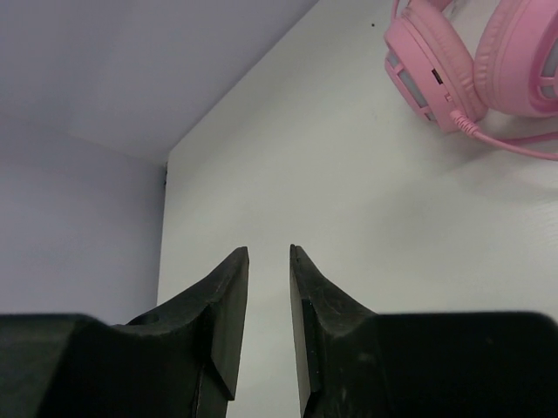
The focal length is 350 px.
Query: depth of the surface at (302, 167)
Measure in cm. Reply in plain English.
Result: It's roughly 44.8 cm from the lens.
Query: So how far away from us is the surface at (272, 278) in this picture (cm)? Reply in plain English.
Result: About 43.9 cm.
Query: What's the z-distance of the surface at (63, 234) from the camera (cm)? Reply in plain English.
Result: Close to 67.6 cm.
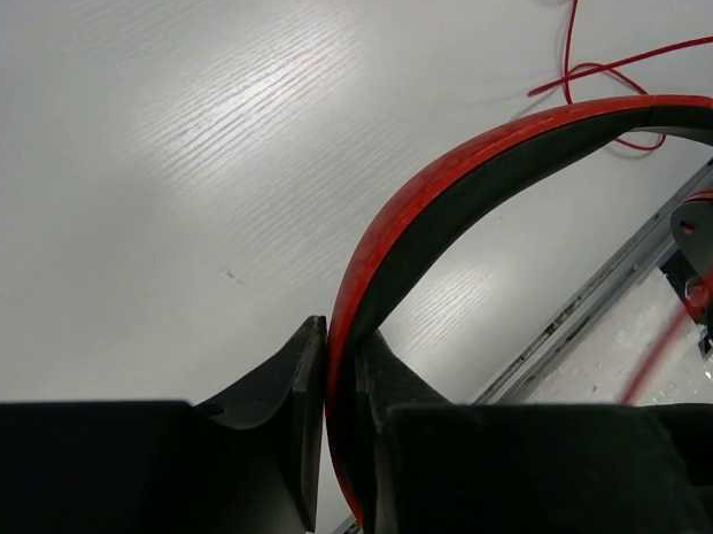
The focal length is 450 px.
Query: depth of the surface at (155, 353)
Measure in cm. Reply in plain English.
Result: It's roughly 28.6 cm from the lens.
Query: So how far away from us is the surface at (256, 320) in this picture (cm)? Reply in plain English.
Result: About 30.5 cm.
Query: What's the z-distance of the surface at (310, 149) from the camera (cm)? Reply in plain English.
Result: Close to 31.9 cm.
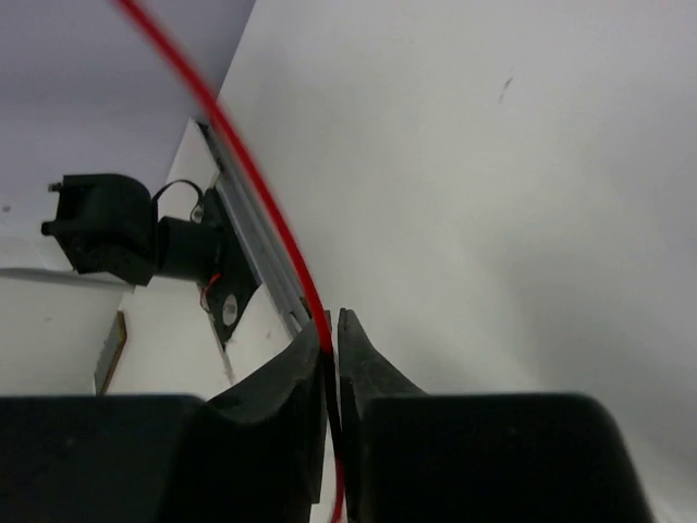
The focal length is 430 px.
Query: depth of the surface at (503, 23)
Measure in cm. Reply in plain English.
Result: It's roughly 22.1 cm from the lens.
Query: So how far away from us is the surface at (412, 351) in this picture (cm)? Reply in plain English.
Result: About 23.4 cm.
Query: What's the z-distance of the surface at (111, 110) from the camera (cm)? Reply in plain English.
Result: Close to 59.3 cm.
